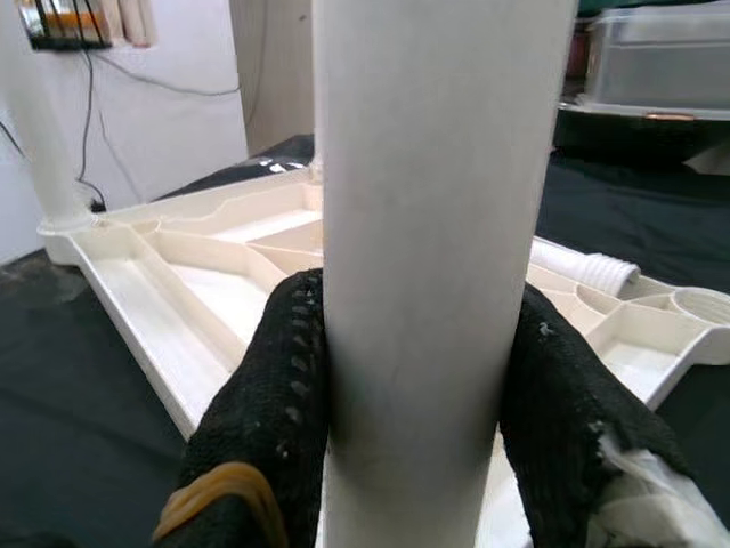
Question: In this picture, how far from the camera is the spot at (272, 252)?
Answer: 32.4 cm.

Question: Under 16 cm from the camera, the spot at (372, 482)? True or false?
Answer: True.

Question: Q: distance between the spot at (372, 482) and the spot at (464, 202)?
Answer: 5.1 cm.

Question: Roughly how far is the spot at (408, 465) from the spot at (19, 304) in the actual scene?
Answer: 31.9 cm.

